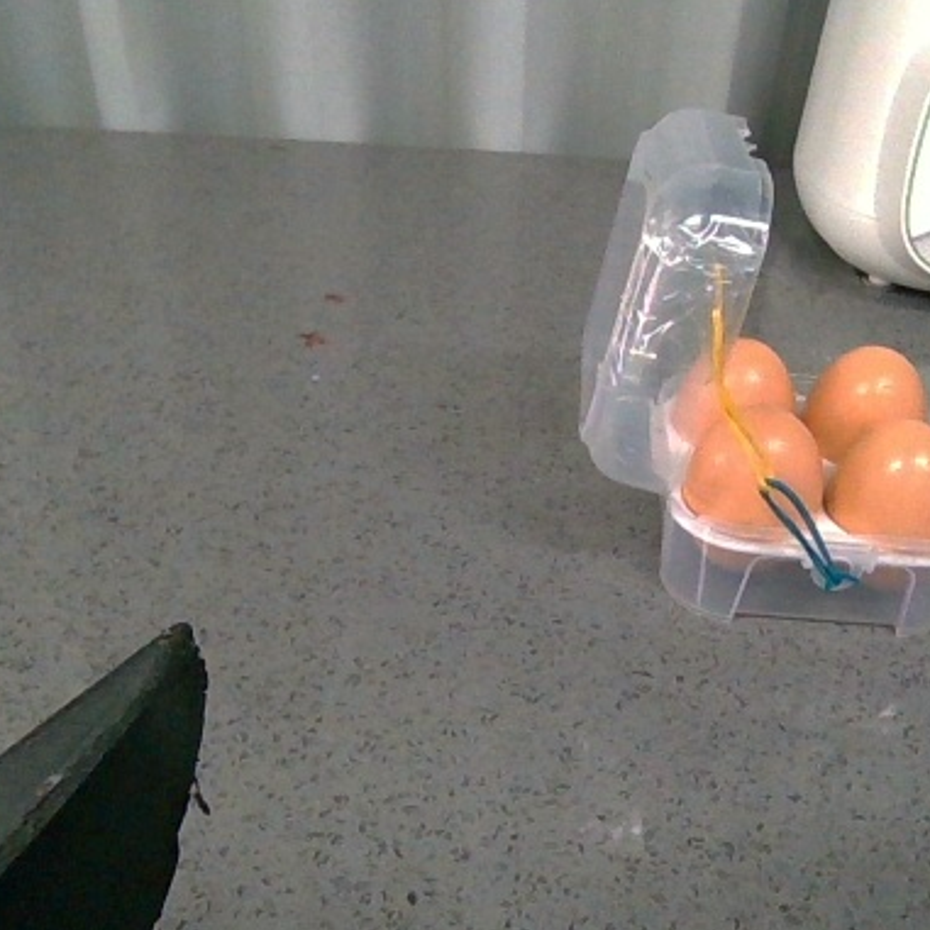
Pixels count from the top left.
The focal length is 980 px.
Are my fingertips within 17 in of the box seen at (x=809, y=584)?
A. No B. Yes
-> B. Yes
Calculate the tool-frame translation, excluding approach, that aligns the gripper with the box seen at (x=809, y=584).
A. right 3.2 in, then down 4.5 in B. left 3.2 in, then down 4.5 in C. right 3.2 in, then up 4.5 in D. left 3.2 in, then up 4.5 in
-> A. right 3.2 in, then down 4.5 in
